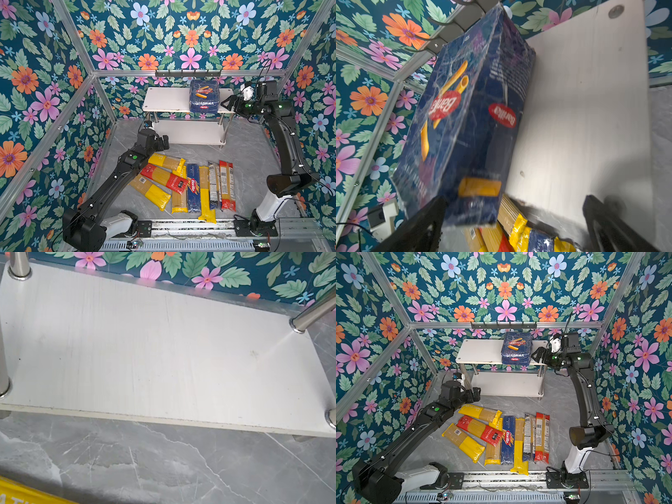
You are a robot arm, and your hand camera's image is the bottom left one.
> Is pixel (106, 480) farther from the camera than pixel (177, 430), or is it the other way around?
[1] pixel (106, 480) [2] pixel (177, 430)
[2]
> Which sits further from the lens, pixel (71, 303) or pixel (82, 408)?
[1] pixel (82, 408) [2] pixel (71, 303)
[2]
> What is the direct line distance between pixel (106, 480) and pixel (124, 319)?
[1] 152.2 centimetres [2] 77.2 centimetres [3] 19.9 centimetres [4] 39.1 centimetres
[3]
> Estimate how far from the lens pixel (124, 319) is.
[1] 37.6 centimetres [2] 23.7 centimetres
[1]
> What depth does the camera see pixel (94, 301) at?
[1] 124.4 centimetres [2] 36.8 centimetres [3] 67.7 centimetres
[2]
